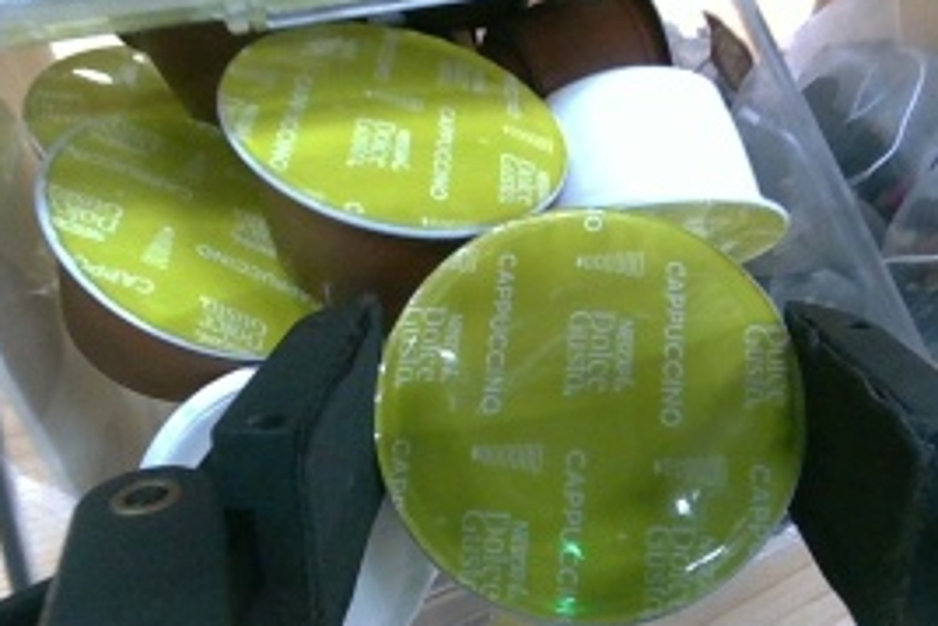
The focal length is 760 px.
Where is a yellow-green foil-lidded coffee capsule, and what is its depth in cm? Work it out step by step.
Location: (589, 414)
Edges: (379, 417), (799, 417)
Apparent span = 799 − 379 = 420 px
Physical span ≈ 4.8 cm
Distance from the camera = focal length × physical span / apparent span = 760 × 4.8 / 420 = 8.7 cm
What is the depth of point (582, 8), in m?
0.16
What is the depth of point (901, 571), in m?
0.07
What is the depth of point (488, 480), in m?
0.08
